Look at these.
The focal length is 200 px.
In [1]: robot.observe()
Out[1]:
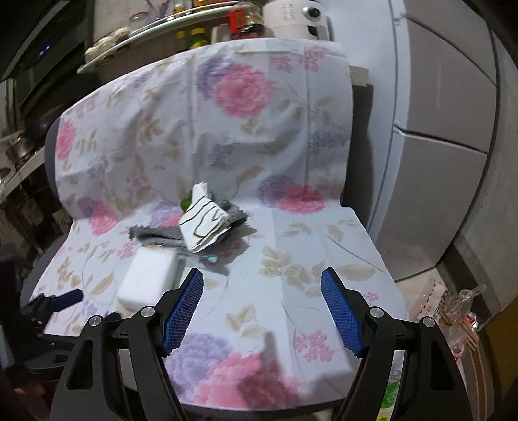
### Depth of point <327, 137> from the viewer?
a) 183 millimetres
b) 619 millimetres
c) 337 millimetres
c

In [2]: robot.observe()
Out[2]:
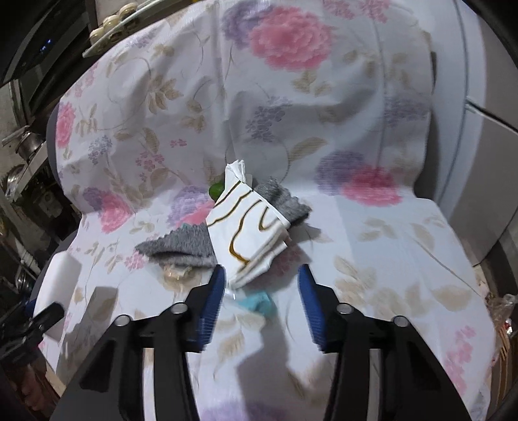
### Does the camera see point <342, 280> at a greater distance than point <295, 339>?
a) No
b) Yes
b

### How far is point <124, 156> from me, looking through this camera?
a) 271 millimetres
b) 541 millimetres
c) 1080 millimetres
a

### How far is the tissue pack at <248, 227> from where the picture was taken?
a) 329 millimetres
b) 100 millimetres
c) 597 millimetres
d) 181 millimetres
d

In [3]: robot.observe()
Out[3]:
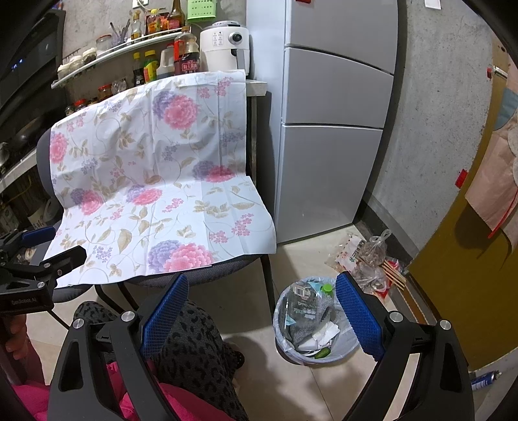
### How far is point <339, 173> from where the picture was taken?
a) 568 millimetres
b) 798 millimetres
b

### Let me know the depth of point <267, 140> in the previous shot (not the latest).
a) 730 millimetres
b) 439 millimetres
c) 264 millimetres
c

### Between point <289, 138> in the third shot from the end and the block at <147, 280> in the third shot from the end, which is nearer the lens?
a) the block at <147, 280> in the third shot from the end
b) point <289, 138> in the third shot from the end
a

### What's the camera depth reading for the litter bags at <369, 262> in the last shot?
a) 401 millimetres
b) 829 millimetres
b

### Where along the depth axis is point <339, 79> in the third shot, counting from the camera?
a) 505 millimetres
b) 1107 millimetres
a

